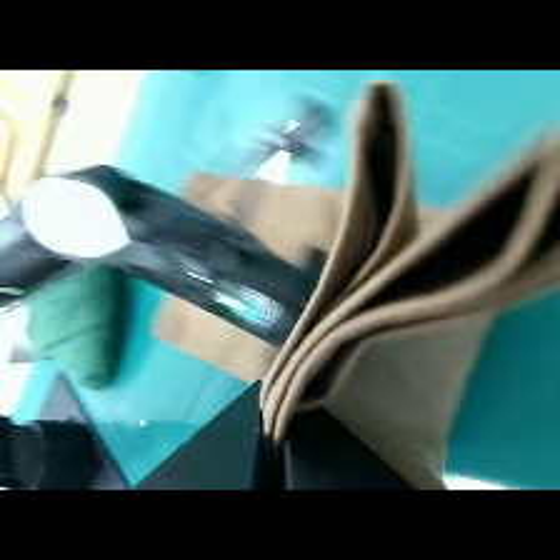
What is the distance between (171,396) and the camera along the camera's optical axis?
2.106 feet

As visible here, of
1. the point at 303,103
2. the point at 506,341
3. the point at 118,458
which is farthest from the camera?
the point at 118,458

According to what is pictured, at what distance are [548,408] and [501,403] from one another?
0.090ft

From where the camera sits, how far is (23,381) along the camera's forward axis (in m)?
0.931

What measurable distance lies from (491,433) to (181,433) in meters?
0.346

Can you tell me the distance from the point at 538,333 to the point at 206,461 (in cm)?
30.1

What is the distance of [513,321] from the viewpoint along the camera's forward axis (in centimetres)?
36.2

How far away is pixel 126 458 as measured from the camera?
2.270 ft

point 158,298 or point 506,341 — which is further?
point 158,298

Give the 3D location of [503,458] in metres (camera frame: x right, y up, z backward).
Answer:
(0.162, -0.092, -0.357)

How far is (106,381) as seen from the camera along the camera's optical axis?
2.424 ft

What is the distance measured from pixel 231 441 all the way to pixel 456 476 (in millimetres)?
303

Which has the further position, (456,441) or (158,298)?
(158,298)

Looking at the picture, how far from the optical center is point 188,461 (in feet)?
0.378

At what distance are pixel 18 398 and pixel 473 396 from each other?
76.5 centimetres

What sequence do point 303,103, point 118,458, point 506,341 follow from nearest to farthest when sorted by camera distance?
point 506,341, point 303,103, point 118,458

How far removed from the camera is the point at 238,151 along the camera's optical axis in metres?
0.570

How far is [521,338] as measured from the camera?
357 mm

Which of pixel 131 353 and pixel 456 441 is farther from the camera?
pixel 131 353

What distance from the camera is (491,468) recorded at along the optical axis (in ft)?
1.188

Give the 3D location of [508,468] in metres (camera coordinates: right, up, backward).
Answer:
(0.164, -0.097, -0.355)

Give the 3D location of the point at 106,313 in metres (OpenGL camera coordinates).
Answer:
(-0.172, -0.003, -0.719)

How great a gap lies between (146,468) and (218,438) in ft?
1.855
